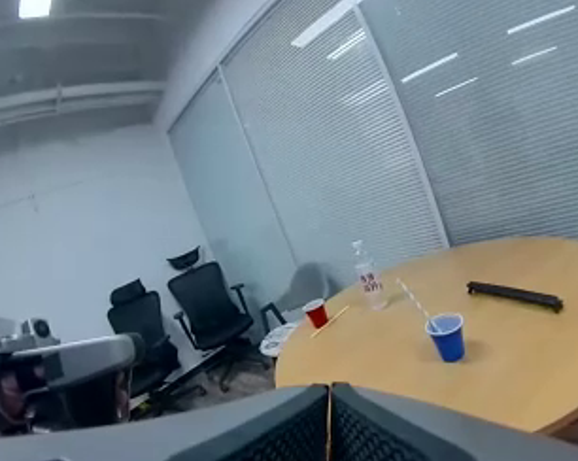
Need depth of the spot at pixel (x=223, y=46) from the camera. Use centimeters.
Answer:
Its depth is about 192.7 cm.
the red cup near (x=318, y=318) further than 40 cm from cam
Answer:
Yep.
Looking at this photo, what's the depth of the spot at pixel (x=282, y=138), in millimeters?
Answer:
1805 mm, roughly.
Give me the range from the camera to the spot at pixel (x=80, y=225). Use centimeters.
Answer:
Maybe 240.1 cm.
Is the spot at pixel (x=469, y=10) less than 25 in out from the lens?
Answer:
Nope.
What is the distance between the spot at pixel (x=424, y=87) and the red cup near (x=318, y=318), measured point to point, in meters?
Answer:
Close to 1.084 m.
